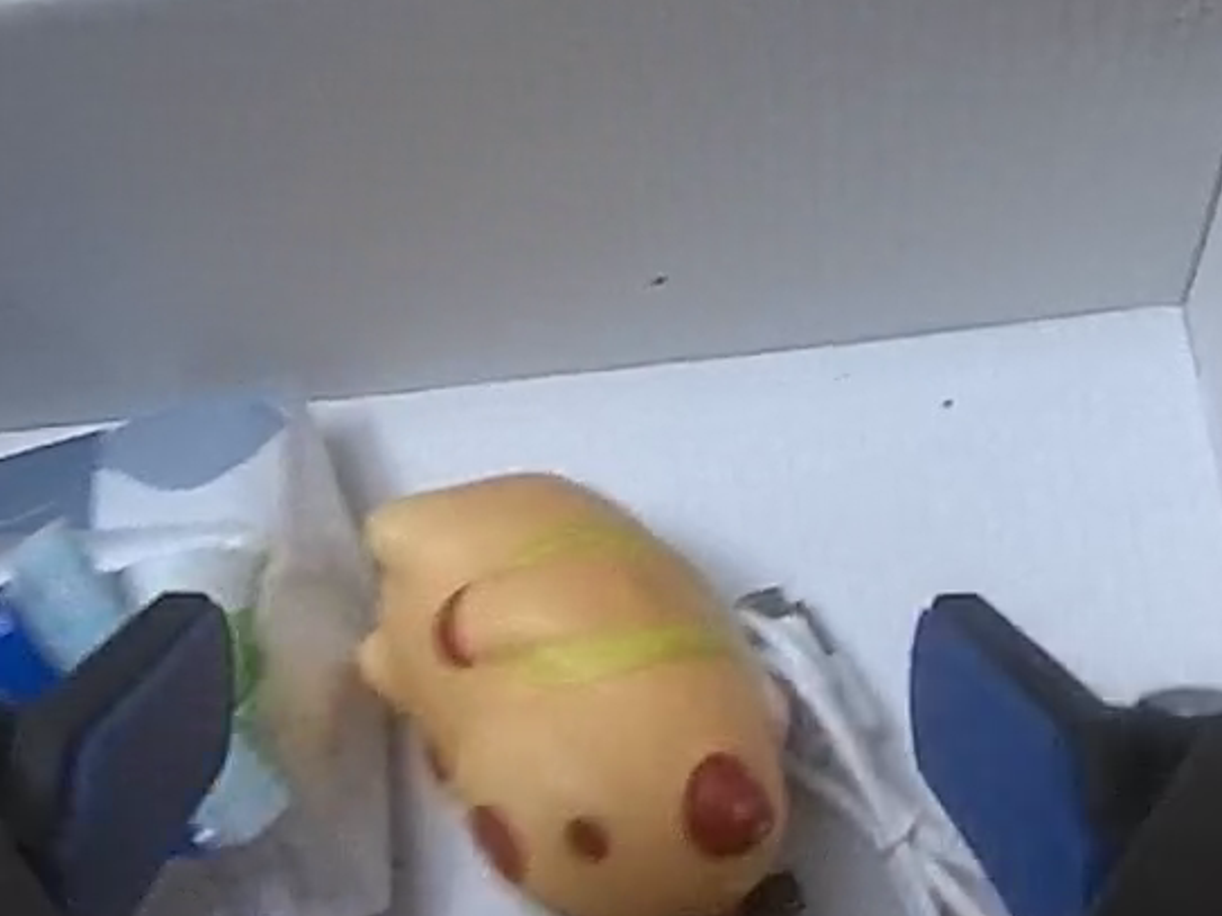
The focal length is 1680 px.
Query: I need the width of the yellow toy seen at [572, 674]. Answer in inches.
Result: My estimate is 1.8 in.
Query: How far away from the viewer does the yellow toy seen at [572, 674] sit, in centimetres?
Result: Depth: 21.7 cm.
